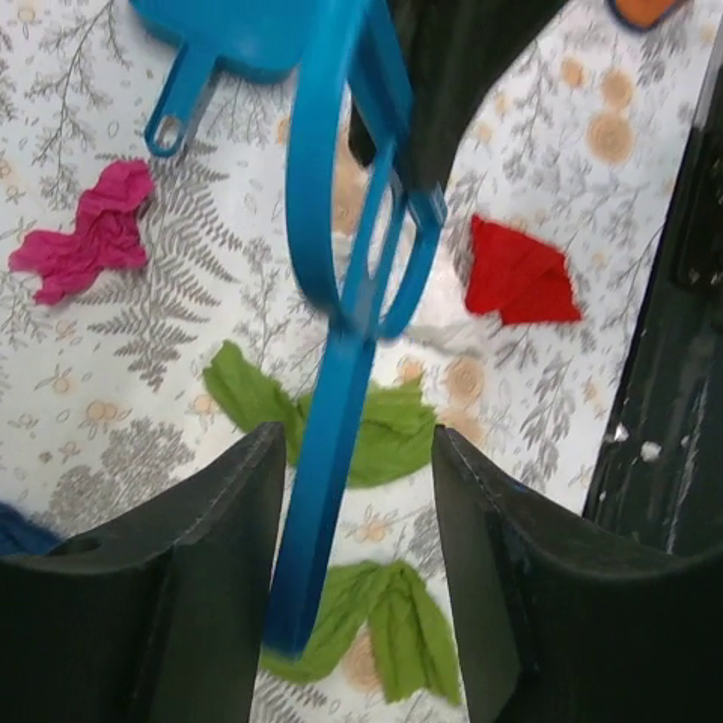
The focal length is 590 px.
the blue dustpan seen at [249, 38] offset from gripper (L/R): Left 74 millimeters.
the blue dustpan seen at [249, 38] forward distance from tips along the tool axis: 320 millimeters.
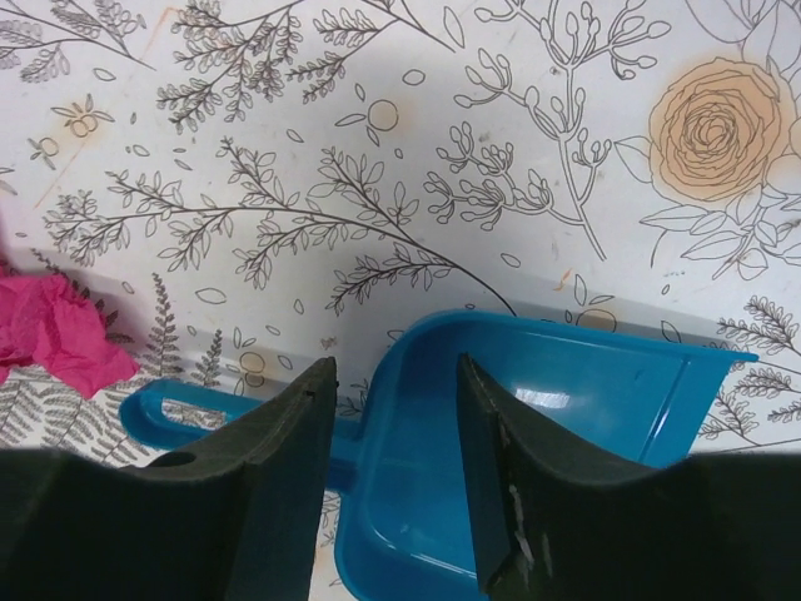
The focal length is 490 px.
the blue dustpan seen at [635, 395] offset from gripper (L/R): Right 79 millimeters.
